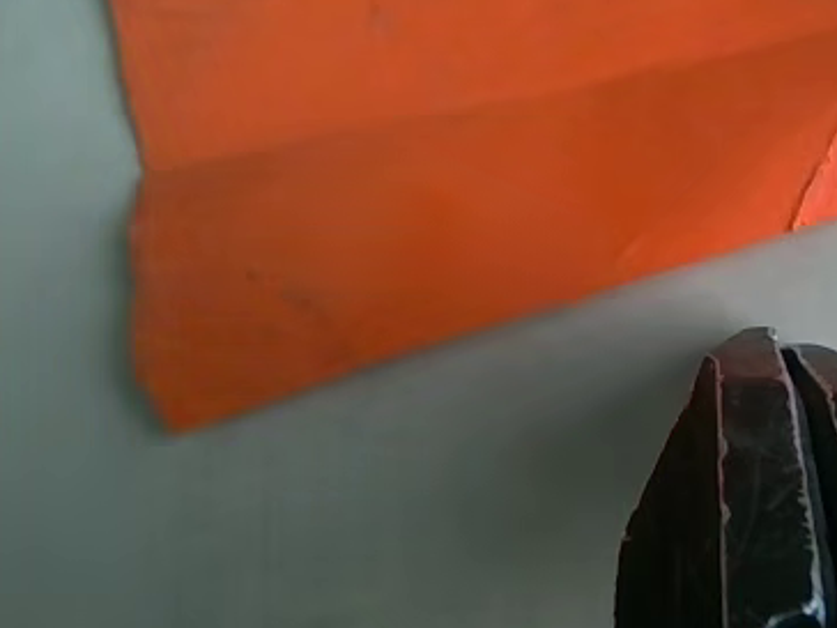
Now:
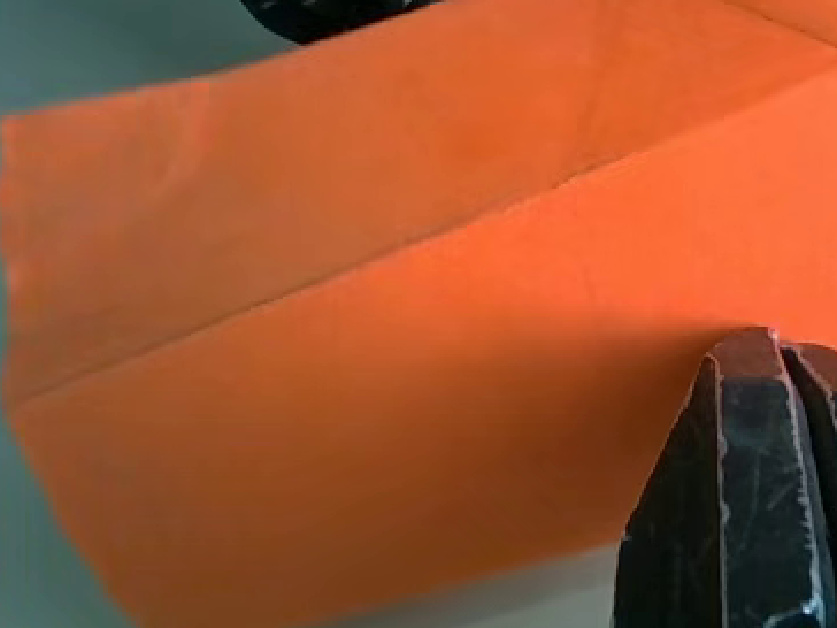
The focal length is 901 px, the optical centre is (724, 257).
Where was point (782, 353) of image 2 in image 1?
on the gripper
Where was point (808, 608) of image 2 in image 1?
on the gripper
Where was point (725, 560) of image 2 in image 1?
on the gripper
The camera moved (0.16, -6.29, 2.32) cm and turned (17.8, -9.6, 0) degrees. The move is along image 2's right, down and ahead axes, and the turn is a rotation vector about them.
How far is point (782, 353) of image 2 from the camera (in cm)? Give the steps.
Same point in image 1: it moves with the camera, so can't triangulate
Estimated depth ≈ 9.8 cm
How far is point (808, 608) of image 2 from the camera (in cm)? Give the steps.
Same point in image 1: it moves with the camera, so can't triangulate
Estimated depth ≈ 5.9 cm
